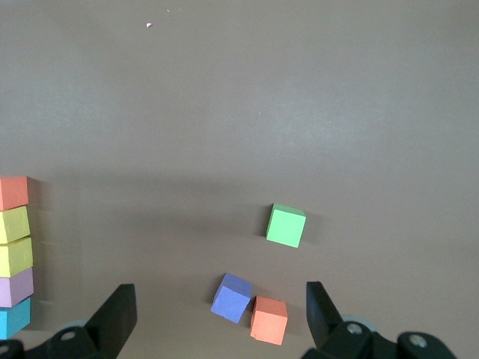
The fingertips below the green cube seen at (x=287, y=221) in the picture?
Yes.

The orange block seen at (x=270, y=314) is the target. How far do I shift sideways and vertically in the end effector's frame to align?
In the tool frame, pointing the fingers straight at the orange block seen at (x=270, y=314) calls for a shift of 7 centimetres right and 24 centimetres down.

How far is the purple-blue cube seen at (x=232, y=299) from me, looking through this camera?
The camera is 55 centimetres from the purple-blue cube seen at (x=232, y=299).

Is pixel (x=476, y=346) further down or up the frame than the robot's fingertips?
Pixel (x=476, y=346) is further down in the frame.

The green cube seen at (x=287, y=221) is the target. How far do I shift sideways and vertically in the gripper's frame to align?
To center the green cube seen at (x=287, y=221) on the tool axis, the gripper moves 10 centimetres right and 6 centimetres down.

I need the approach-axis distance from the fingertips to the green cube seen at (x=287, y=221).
The green cube seen at (x=287, y=221) is 36 centimetres ahead.

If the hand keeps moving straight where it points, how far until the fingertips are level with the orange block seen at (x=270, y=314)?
Looks like 36 centimetres.

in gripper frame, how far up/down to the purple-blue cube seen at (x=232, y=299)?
For the arm to point straight at the purple-blue cube seen at (x=232, y=299), its up/down shift in gripper coordinates is 21 centimetres down.

